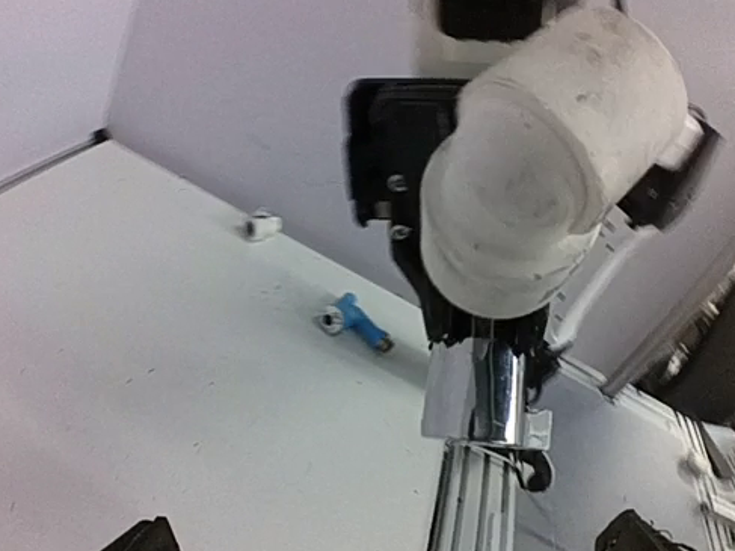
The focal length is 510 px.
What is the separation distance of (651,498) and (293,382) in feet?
1.928

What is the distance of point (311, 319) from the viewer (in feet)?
2.292

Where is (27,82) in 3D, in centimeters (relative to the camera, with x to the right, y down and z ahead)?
(-49.2, -28.0, 59.7)

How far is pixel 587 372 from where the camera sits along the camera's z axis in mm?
859

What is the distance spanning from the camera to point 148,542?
83 mm

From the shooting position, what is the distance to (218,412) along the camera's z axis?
51.5 centimetres

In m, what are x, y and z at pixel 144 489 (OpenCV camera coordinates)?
(-0.205, 0.192, 0.410)

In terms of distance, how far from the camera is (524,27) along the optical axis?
5.75 inches

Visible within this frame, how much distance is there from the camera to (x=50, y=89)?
65.2cm

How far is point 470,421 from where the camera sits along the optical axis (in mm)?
128

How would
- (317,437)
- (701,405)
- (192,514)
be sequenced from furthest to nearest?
1. (701,405)
2. (317,437)
3. (192,514)

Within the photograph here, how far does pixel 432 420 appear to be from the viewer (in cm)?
13.4

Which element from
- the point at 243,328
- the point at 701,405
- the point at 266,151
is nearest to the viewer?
the point at 243,328

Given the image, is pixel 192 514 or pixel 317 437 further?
pixel 317 437

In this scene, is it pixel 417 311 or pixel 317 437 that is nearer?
pixel 317 437

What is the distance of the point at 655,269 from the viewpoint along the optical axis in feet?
2.439

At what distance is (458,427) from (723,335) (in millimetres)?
1437

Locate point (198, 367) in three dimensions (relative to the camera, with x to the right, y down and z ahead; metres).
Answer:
(-0.190, 0.102, 0.550)

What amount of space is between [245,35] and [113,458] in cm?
62.0

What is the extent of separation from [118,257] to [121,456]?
0.956 ft

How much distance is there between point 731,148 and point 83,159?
1019mm

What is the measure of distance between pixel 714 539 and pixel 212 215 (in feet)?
3.276

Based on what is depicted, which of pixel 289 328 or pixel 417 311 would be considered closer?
pixel 289 328
